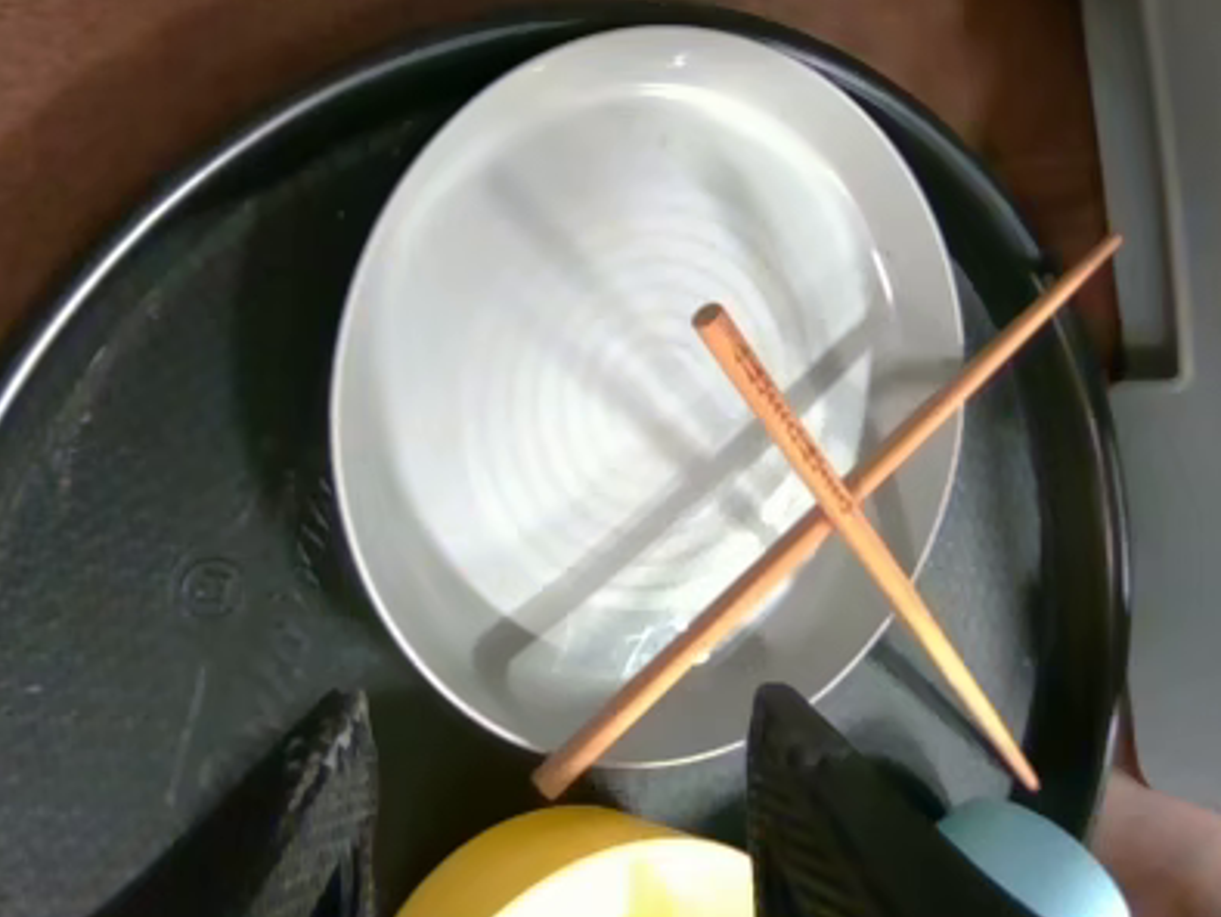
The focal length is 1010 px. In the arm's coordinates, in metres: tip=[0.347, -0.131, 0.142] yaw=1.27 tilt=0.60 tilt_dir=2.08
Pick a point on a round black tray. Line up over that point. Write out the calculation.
Round black tray: at (122, 618)
Where the gripper would land: (282, 507)
Gap right in the picture ≈ -0.034 m
Gap up in the picture ≈ -0.022 m
Picture right, in the arm's axes = (cos(yaw), sin(yaw)) = (cos(1.27), sin(1.27)) = (0.296, 0.955)
Picture up, in the arm's axes = (-sin(yaw), cos(yaw)) = (-0.955, 0.296)
Move = gap right × picture right + gap up × picture up = -0.034 × (0.296, 0.955) + (-0.022) × (-0.955, 0.296) = (0.011, -0.039) m
Goal = tip + move = (0.347, -0.131) + (0.011, -0.039) = (0.358, -0.170) m
Length of the move = √(0.011² + (-0.039)²) = 0.041 m
Lined up before moving (within 0.02 m)? 0.041 ≥ 0.02, so no
